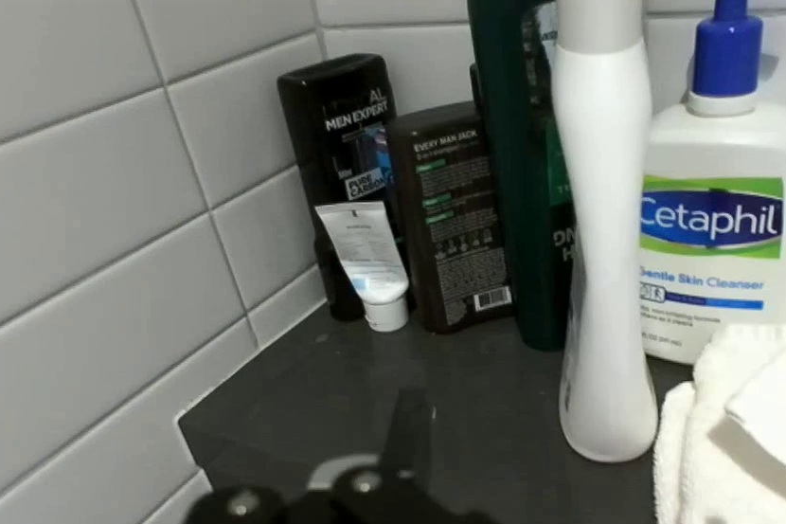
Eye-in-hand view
Measured against the small tube at [372, 265], the Cetaphil pump bottle at [717, 228] falls to the right in the image.
The horizontal direction the Cetaphil pump bottle at [717, 228] must move in the image to reach the dark green bottle at [538, 190] is left.
If the tall white bottle at [608, 237] were picked up and set down at the small tube at [372, 265], it would have traveled across the image to the left.
